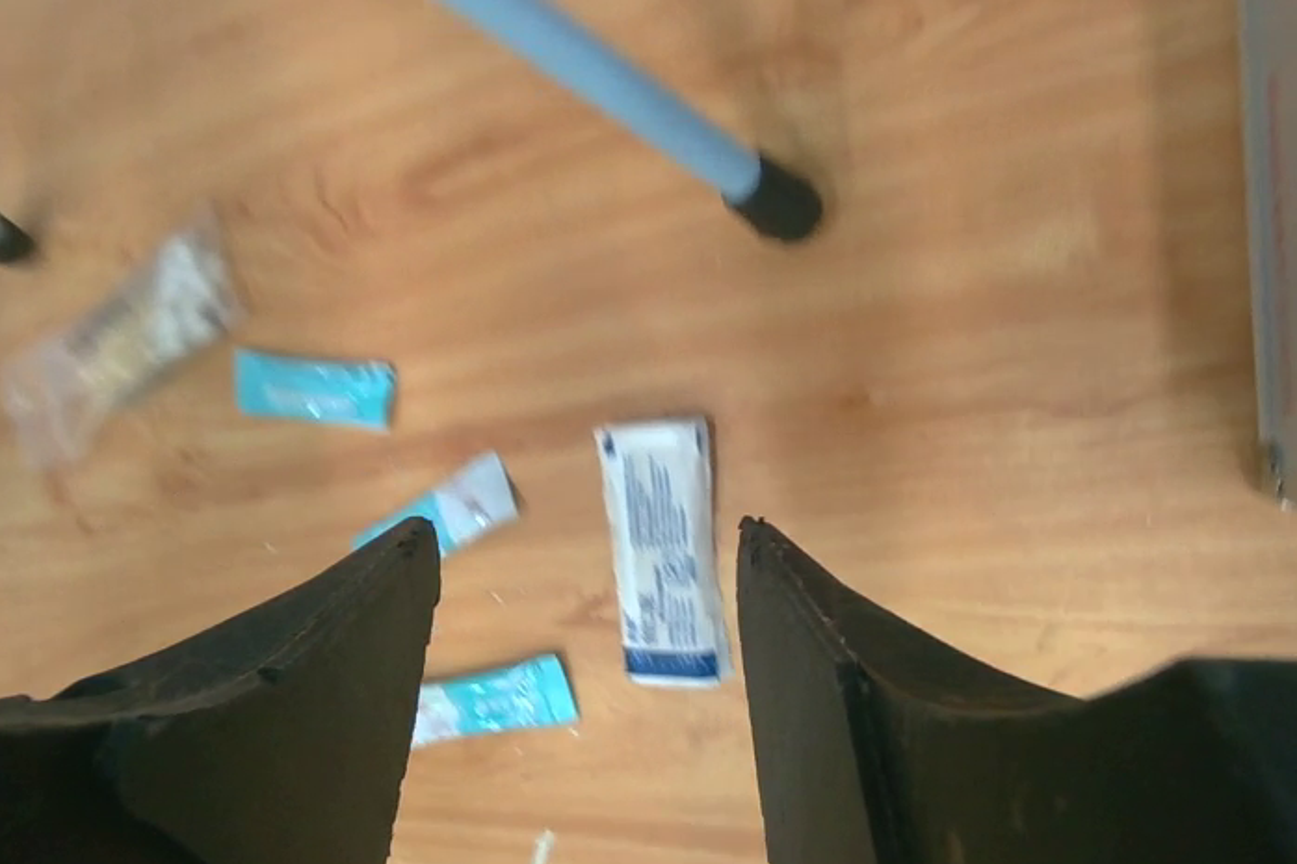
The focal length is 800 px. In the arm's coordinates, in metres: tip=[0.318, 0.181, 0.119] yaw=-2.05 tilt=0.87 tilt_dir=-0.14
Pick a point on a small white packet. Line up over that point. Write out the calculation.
Small white packet: at (653, 450)
Going straight down, the gripper lands at: (724, 475)
Gap right in the picture ~ -0.019 m
Gap up in the picture ~ 0.008 m
Picture right, in the arm's axes = (cos(yaw), sin(yaw)) = (cos(-2.05), sin(-2.05)) = (-0.461, -0.887)
Picture up, in the arm's axes = (-sin(yaw), cos(yaw)) = (0.887, -0.461)
Move = gap right * picture right + gap up * picture up = -0.019 * (-0.461, -0.887) + 0.008 * (0.887, -0.461) = (0.016, 0.013) m
Target = tip + move = (0.318, 0.181) + (0.016, 0.013) = (0.334, 0.194) m
Distance to move = sqrt(0.016**2 + 0.013**2) = 0.021 m
Lined up before moving (within 0.02 m)? 0.021 >= 0.02, so no
